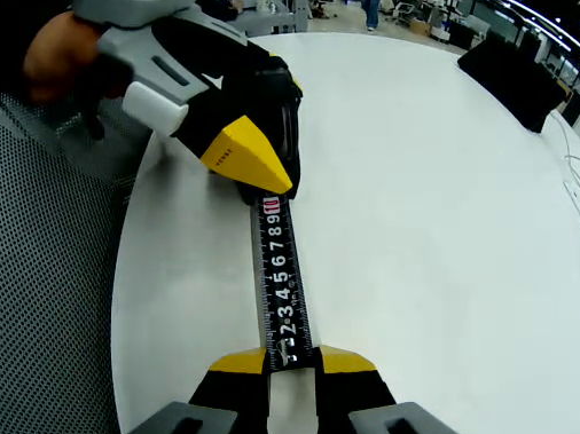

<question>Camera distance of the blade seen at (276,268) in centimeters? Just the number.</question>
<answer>13.2</answer>
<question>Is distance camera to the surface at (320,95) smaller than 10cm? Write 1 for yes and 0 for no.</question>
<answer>0</answer>
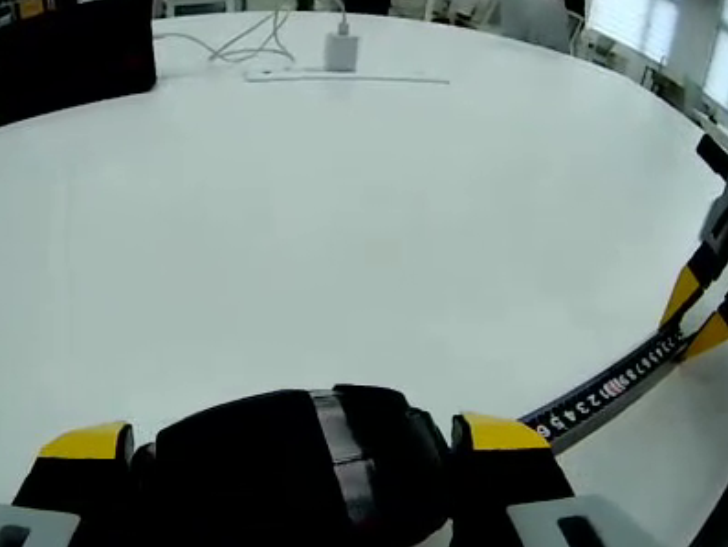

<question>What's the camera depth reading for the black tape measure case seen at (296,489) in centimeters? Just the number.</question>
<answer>6.4</answer>
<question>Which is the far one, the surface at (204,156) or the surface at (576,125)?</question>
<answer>surface at (576,125)</answer>
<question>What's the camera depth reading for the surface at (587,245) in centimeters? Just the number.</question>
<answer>28.7</answer>
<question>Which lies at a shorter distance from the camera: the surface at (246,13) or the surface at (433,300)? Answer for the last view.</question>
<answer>surface at (433,300)</answer>
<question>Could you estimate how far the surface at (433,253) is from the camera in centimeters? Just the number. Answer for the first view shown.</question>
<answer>14.9</answer>
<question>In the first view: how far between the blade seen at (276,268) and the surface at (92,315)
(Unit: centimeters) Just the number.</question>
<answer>15.3</answer>
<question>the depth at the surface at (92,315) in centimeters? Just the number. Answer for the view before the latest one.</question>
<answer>13.1</answer>
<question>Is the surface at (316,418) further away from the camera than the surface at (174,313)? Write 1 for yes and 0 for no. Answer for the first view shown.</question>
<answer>0</answer>
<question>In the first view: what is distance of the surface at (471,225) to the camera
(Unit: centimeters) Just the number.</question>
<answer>16.0</answer>
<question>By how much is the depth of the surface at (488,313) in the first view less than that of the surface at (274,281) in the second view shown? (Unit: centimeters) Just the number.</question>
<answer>8.8</answer>
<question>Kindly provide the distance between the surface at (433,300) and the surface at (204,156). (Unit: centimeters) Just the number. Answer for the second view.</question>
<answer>21.1</answer>
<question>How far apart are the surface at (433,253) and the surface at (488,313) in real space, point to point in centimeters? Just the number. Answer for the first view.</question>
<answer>6.6</answer>
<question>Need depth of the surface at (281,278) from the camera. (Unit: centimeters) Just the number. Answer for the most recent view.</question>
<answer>21.2</answer>
